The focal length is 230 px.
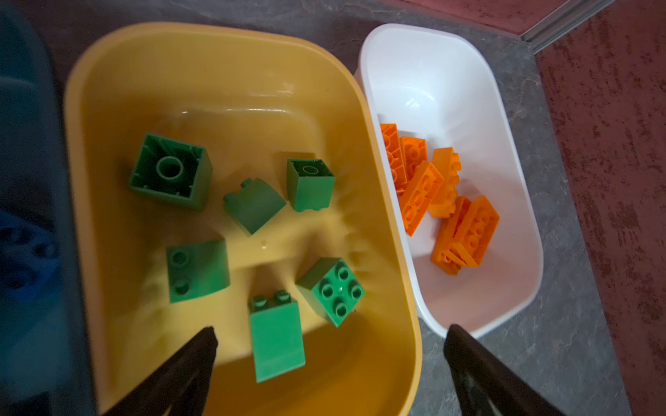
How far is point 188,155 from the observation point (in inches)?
5.71

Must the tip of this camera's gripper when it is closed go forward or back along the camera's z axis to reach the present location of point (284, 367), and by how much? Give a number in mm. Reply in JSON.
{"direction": "forward", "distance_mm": 57}

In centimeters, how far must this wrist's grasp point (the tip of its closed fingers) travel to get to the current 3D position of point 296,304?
7.0

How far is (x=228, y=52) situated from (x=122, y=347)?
161 millimetres

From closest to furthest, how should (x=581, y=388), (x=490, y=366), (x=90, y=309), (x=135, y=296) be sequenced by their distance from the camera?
(x=490, y=366), (x=90, y=309), (x=135, y=296), (x=581, y=388)

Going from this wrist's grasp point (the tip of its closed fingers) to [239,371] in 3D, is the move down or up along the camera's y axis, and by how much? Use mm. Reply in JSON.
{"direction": "down", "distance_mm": 60}

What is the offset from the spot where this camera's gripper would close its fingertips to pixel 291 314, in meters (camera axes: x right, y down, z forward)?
(-0.026, 0.017, 0.063)

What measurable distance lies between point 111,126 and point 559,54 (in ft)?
2.192

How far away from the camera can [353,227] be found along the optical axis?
0.200 metres

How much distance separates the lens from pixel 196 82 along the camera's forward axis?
16.0cm

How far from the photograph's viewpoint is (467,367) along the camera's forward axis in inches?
3.17

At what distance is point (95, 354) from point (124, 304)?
24mm

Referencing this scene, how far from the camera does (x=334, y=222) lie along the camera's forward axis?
214 millimetres

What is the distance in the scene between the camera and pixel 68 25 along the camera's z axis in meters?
0.164

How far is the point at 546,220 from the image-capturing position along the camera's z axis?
35.3 cm

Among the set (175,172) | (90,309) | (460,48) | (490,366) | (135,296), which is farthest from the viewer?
(460,48)

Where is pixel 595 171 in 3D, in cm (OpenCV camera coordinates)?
(46.8, -5.7, 41.2)

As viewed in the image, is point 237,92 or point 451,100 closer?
point 237,92

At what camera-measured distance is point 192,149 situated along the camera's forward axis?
14.1 cm

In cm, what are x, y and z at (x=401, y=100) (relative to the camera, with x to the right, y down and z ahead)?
(8.2, -11.4, 26.9)

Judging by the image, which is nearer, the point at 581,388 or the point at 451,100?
the point at 451,100

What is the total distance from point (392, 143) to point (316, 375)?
20.4 cm

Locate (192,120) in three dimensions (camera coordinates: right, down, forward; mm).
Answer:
(-106, -62, 180)

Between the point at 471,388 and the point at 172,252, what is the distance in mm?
158

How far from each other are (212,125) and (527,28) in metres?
0.593

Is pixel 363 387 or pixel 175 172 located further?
pixel 363 387

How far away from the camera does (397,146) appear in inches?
9.11
